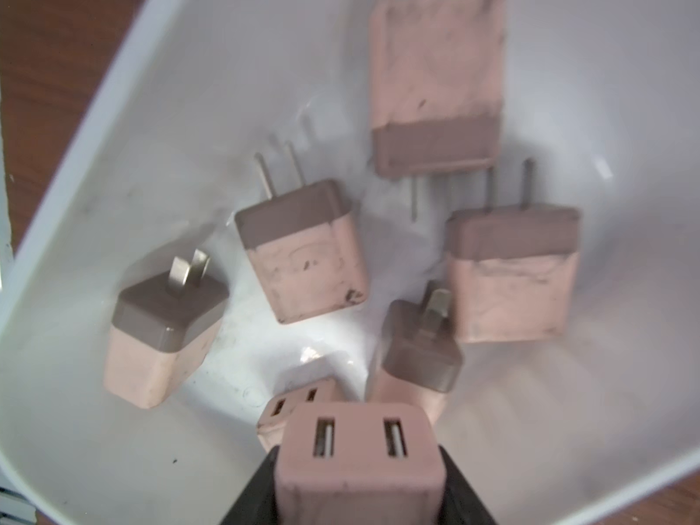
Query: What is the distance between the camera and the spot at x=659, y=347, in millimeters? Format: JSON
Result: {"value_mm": 96}
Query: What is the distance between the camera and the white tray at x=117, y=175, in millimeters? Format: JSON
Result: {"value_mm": 75}
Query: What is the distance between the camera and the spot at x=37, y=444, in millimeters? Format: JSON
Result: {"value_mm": 103}
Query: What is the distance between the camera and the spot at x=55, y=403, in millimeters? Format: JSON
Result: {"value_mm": 108}
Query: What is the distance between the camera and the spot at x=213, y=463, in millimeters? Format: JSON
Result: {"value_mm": 152}
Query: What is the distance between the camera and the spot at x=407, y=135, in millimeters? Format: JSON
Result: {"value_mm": 96}
